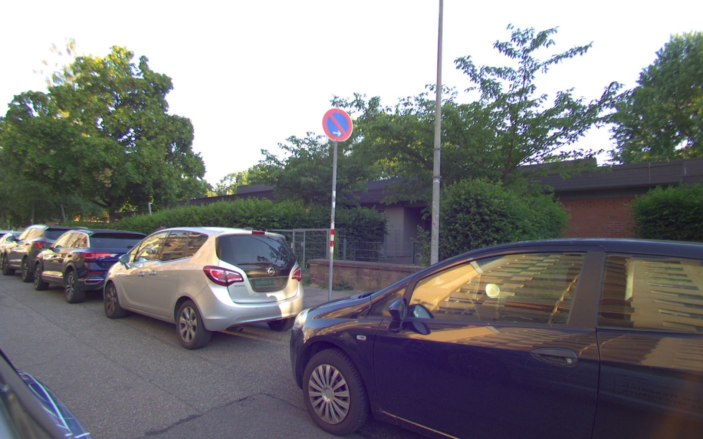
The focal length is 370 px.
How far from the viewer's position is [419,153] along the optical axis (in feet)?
37.5

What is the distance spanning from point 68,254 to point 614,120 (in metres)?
13.8

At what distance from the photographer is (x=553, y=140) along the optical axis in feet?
29.7

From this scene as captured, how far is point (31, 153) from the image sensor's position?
19419 millimetres

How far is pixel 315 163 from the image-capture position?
52.3 feet

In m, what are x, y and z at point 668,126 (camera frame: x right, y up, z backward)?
(33.03, 9.43, -39.13)

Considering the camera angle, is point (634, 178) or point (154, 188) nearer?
point (634, 178)

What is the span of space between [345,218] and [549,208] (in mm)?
8475

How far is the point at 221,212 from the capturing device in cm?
1386

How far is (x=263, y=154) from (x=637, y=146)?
4186cm

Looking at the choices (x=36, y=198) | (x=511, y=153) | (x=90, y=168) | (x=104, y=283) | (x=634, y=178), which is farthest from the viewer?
(x=36, y=198)

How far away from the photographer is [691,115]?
3493 centimetres

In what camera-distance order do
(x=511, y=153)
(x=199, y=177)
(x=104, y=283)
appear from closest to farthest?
(x=104, y=283) → (x=511, y=153) → (x=199, y=177)

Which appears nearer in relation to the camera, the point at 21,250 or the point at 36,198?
the point at 21,250

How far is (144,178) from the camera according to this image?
2055 centimetres

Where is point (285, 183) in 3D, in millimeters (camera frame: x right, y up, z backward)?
(-2753, 1456, -15278)

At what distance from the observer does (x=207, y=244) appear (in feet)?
15.8

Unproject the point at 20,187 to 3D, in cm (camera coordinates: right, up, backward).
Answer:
(-2592, 247, -2861)

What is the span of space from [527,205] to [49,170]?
24.1 metres

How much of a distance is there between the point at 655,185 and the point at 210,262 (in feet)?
52.2

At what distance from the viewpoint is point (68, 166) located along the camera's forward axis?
21.1 meters

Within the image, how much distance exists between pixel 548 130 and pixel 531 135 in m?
0.42

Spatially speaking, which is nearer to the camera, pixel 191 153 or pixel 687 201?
pixel 687 201
